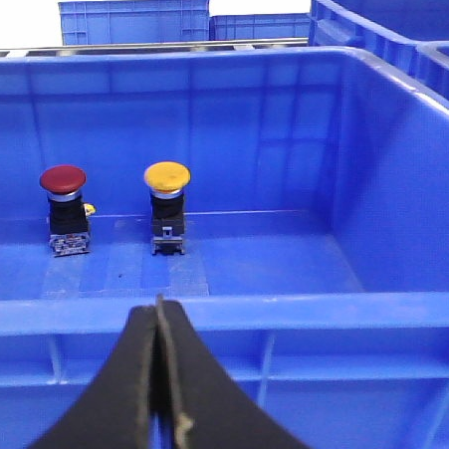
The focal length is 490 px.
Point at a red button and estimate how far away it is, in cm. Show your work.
Pixel: (64, 180)
Edge pixels: (40, 179), (86, 179)
Size in pixels = 86 − 40 = 46 px
True size ≈ 3.7 cm
Depth = focal length × true size / size in pixels = 490 × 3.7 / 46 = 39.4 cm
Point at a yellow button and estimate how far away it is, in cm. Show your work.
Pixel: (166, 176)
Edge pixels: (144, 177), (190, 177)
Size in pixels = 190 − 144 = 46 px
True size ≈ 3.7 cm
Depth = focal length × true size / size in pixels = 490 × 3.7 / 46 = 39.4 cm
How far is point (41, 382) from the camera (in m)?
0.174
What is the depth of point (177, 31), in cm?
116.5
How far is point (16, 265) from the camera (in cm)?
42.0
